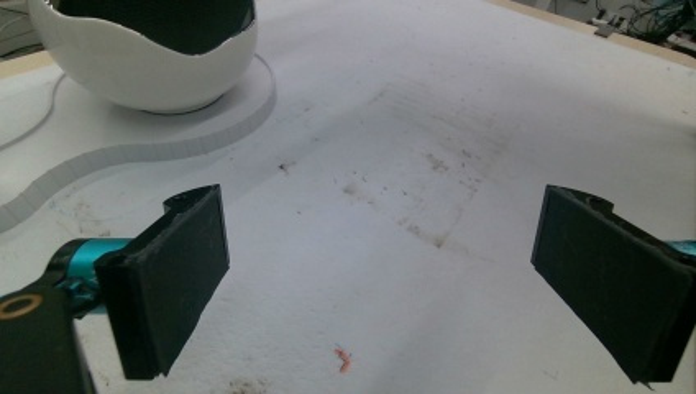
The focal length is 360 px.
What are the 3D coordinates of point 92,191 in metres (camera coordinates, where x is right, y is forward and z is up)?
(-0.164, 0.227, 0.004)

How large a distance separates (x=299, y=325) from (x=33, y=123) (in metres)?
0.237

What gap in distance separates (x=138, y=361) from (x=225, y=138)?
0.220 meters

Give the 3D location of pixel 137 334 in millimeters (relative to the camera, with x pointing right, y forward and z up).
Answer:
(-39, 65, -25)

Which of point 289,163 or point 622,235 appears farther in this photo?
point 289,163

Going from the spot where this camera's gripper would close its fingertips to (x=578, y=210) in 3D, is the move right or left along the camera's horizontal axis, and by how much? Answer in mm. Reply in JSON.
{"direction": "right", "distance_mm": 45}

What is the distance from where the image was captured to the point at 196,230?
0.271ft

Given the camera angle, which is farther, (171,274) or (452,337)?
(452,337)

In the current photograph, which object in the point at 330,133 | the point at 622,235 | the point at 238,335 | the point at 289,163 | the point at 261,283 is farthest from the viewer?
the point at 330,133

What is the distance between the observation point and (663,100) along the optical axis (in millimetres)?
392

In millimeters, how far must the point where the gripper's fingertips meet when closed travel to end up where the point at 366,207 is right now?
126

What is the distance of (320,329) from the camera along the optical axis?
0.595ft

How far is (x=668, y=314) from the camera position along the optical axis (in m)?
0.062

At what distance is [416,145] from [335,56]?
0.157 metres

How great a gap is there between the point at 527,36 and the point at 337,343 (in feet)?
1.593

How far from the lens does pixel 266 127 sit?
11.37 inches

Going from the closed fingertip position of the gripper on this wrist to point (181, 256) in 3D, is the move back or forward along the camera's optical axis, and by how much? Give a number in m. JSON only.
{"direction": "back", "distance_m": 0.037}

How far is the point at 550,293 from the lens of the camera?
0.685ft

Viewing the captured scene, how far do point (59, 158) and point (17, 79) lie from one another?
13.3 cm

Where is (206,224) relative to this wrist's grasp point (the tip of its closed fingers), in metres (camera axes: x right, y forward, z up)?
(-0.045, -0.026, 0.001)

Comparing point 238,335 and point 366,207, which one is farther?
point 366,207

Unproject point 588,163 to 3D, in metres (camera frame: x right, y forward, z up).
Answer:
(0.203, 0.299, 0.029)

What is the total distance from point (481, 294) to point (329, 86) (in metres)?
0.231

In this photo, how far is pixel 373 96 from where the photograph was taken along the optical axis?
1.098 ft

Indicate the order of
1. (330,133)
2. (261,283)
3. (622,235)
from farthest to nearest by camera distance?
(330,133) > (261,283) > (622,235)

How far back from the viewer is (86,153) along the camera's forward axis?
23.2 cm

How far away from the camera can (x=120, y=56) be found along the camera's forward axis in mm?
207
